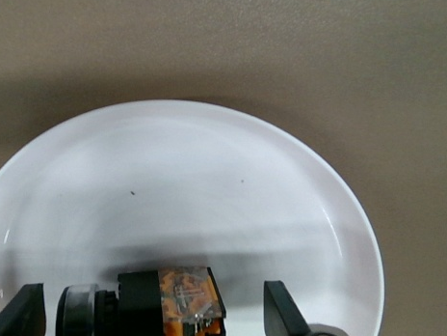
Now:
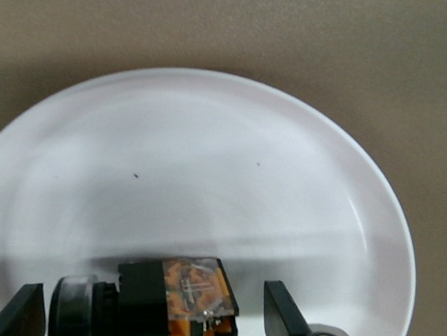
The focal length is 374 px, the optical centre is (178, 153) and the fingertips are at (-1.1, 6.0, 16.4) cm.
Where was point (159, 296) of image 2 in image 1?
[155, 302]
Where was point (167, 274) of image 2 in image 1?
[162, 282]
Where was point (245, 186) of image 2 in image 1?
[230, 200]
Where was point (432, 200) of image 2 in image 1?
[398, 209]
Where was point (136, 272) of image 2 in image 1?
[134, 281]
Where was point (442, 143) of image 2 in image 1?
[405, 159]
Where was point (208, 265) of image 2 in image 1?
[199, 273]
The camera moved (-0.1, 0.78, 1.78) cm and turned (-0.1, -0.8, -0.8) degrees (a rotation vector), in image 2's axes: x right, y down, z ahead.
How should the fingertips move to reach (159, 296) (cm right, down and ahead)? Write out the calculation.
Match in image 1: (155, 302)
Lens distortion: small
With the camera's turn undone = (155, 302) rotated by (0.1, 0.8, 0.8) degrees = (158, 301)
Shift in y = 301 − 296 = 5 px, too small to triangulate
Depth by eye ≈ 13.7 cm
Right of the camera = (x − centre x) × depth ÷ focal length = (159 − 178) × 13.7 ÷ 374 = -0.7 cm
Down from the camera = (y − centre y) × depth ÷ focal length = (296 − 153) × 13.7 ÷ 374 = 5.2 cm
Offset = (right, down, depth) − fingertips = (-0.7, 5.2, 13.7) − (-1.1, 6.0, 16.4) = (0.4, -0.8, -2.7) cm
Between the fingers? maybe
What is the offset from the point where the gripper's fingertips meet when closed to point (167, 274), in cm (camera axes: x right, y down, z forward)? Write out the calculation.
Match in image 1: (162, 282)
Lens distortion: small
With the camera's turn undone = (162, 282) rotated by (0.1, 0.8, 0.8) degrees = (165, 281)
Shift in y = 281 − 274 = 7 px, too small to triangulate
Depth by eye ≈ 15.1 cm
Right of the camera = (x − centre x) × depth ÷ focal length = (167 − 178) × 15.1 ÷ 374 = -0.4 cm
Down from the camera = (y − centre y) × depth ÷ focal length = (274 − 153) × 15.1 ÷ 374 = 4.9 cm
Offset = (right, down, depth) − fingertips = (-0.4, 4.9, 15.1) − (-1.1, 6.0, 16.4) = (0.7, -1.1, -1.3) cm
Between the fingers? maybe
